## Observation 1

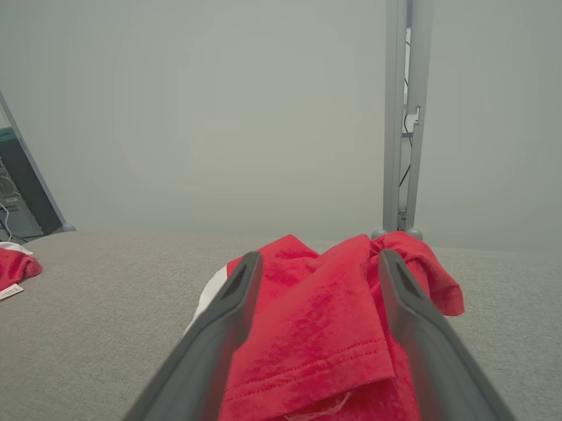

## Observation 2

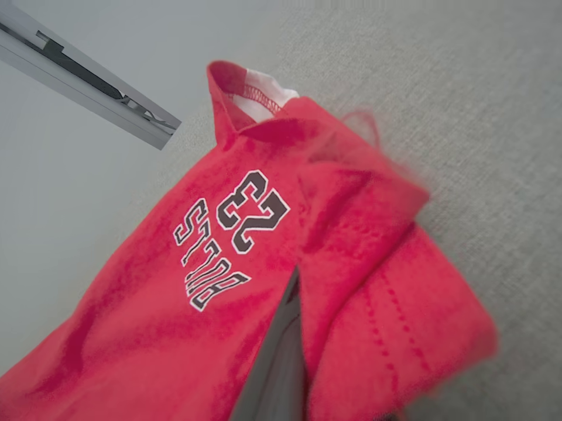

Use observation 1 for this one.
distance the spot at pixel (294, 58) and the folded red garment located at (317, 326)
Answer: 53.1 cm
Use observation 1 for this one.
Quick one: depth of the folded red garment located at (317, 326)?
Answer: 14.4 cm
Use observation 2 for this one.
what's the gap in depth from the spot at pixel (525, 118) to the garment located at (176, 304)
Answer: 4.9 cm
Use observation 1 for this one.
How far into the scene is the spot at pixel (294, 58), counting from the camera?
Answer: 55.2 cm
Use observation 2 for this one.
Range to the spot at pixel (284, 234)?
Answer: 11.3 cm
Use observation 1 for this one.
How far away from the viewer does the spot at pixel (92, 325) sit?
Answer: 28.1 cm
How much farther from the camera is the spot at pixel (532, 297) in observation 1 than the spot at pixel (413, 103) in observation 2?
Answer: 12.0 cm
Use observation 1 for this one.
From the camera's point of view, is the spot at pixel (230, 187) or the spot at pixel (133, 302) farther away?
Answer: the spot at pixel (230, 187)
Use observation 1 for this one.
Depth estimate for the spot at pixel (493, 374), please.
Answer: 17.1 cm
